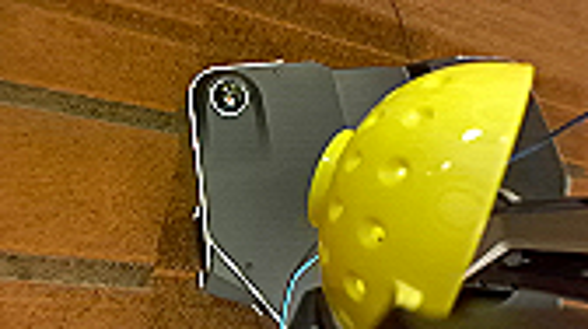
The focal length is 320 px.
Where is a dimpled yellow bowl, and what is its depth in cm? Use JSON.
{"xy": [421, 190], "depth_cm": 7.3}
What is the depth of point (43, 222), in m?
0.616
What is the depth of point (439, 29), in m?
0.969
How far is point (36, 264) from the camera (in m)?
0.603
